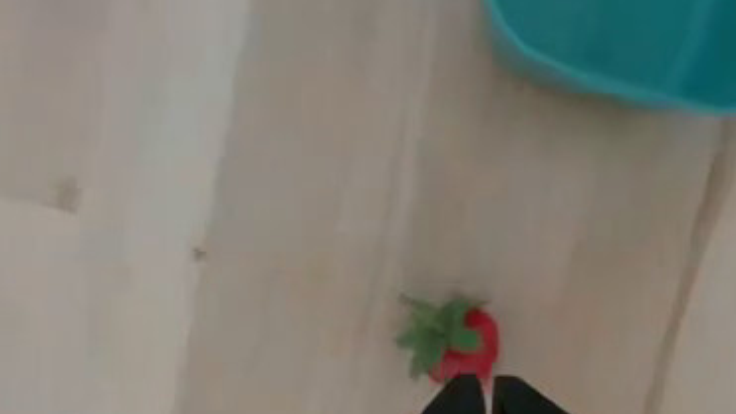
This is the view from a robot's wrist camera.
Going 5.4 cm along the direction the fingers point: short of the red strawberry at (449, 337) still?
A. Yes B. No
A. Yes
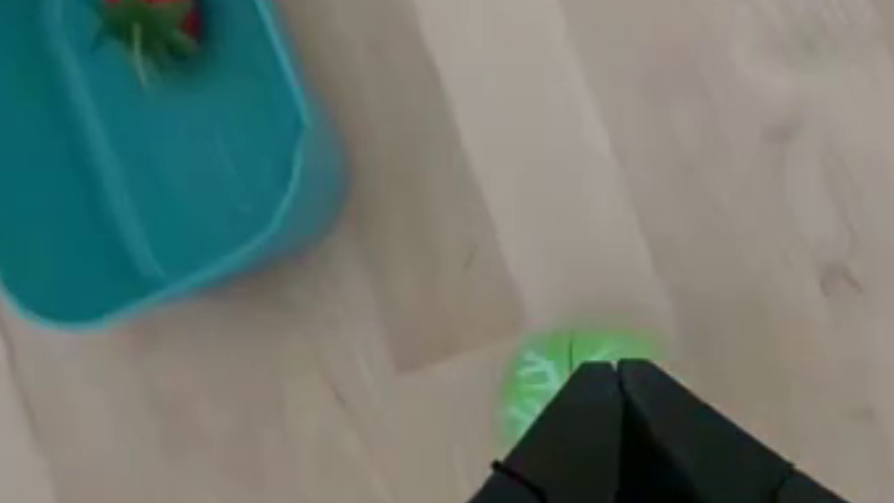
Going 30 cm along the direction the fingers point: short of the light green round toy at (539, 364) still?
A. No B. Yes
A. No
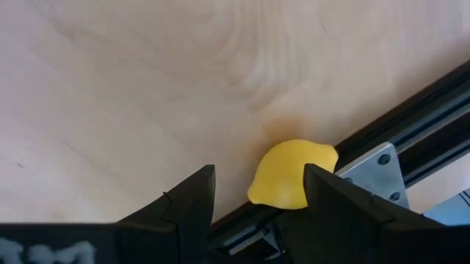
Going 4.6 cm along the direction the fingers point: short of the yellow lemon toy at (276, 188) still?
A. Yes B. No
B. No
